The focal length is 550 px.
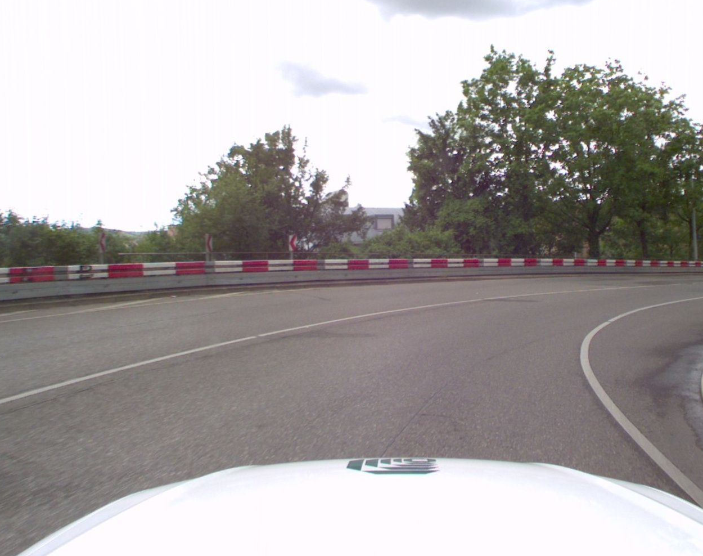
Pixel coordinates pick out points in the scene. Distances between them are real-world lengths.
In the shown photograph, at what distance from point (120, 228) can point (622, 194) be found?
28.5 meters

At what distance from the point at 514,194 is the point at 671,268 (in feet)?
35.8

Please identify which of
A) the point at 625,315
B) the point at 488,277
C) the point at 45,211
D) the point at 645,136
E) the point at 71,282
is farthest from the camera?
the point at 645,136

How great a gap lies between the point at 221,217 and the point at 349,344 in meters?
11.6

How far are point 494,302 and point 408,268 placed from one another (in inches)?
382

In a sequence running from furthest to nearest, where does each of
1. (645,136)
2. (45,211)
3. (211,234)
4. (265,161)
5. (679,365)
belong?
1. (645,136)
2. (265,161)
3. (211,234)
4. (45,211)
5. (679,365)

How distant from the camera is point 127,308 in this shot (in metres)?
12.4

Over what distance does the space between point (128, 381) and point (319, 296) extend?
9.16m

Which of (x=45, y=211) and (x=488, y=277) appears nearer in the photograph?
(x=45, y=211)

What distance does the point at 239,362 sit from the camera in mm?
7460

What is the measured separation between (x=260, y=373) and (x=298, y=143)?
19.9m

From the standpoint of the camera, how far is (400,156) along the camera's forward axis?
29838mm

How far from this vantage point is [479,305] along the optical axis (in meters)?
14.1

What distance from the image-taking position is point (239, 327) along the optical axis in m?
10.2

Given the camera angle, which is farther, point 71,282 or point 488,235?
point 488,235

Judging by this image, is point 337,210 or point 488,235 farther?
point 488,235

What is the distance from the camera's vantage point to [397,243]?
23379 mm

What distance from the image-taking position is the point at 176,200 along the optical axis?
26104 millimetres

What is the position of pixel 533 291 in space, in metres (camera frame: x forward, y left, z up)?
(17.65, -6.03, -0.43)

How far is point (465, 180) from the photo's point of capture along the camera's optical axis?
28.5 metres

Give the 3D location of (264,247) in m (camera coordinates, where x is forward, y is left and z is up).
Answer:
(20.35, 3.18, 1.14)

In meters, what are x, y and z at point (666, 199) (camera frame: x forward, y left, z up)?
(40.15, -24.18, 5.97)

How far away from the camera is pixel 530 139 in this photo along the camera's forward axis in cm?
2793
